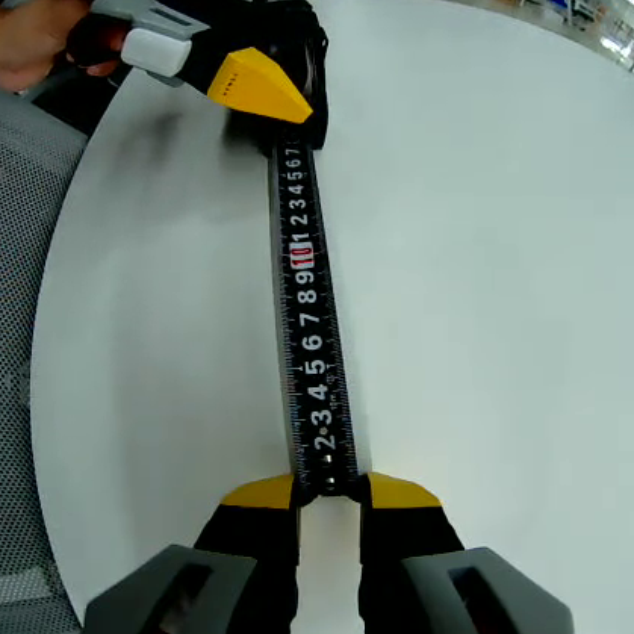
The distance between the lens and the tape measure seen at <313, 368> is 11.6 cm.
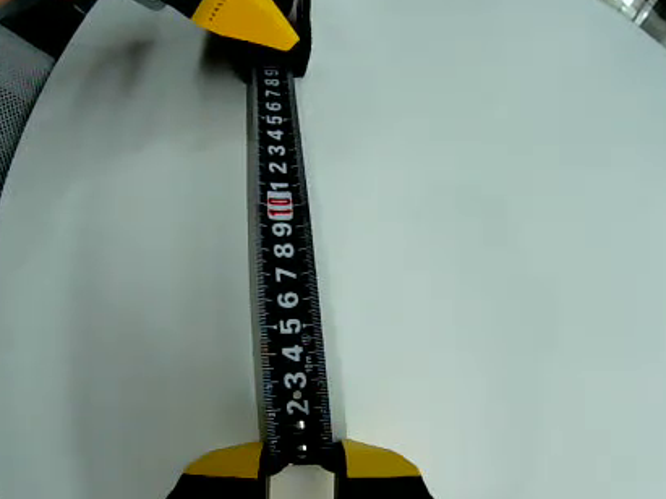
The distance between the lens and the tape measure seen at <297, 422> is 10.6 cm.
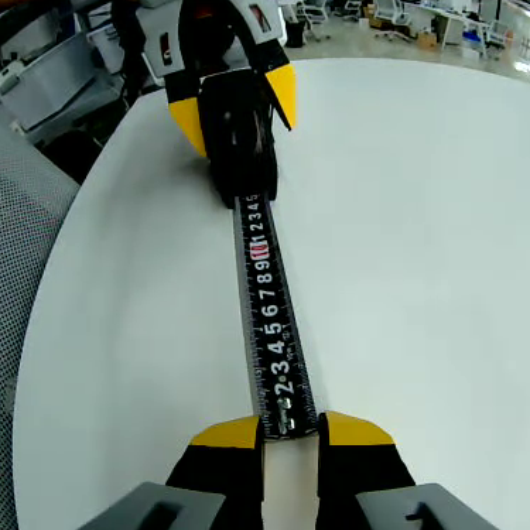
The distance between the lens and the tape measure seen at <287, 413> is 11.3 cm.
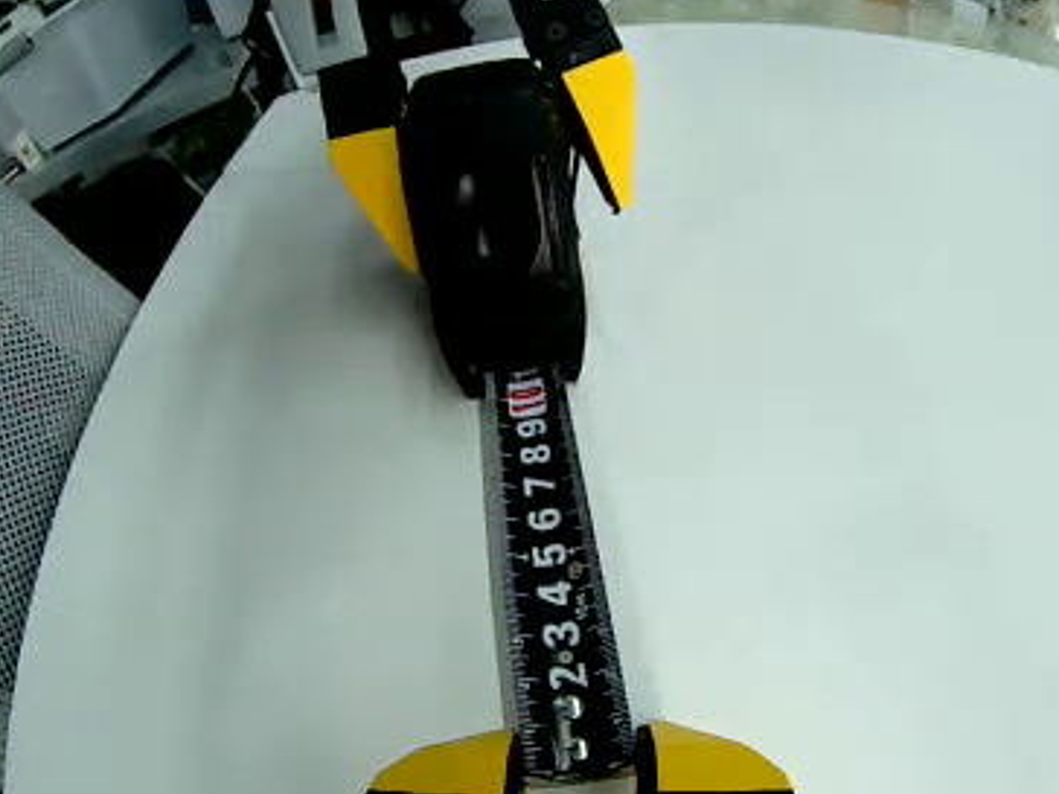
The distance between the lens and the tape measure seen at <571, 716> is 11.6 cm.
